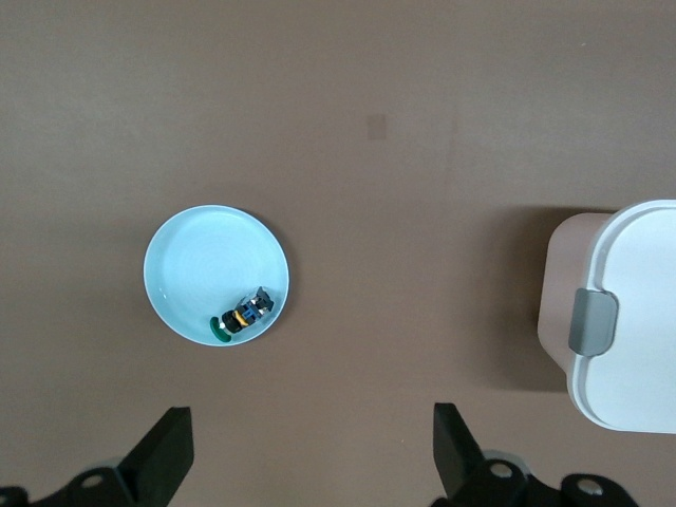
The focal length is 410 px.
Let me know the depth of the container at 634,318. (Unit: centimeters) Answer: 38.8 centimeters
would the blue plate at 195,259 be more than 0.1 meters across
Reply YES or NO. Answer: YES
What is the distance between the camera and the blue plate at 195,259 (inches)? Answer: 20.9 inches
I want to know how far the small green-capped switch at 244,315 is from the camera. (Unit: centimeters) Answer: 50.8 centimeters
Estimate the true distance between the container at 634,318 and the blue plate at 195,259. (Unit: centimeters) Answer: 49.4 centimeters
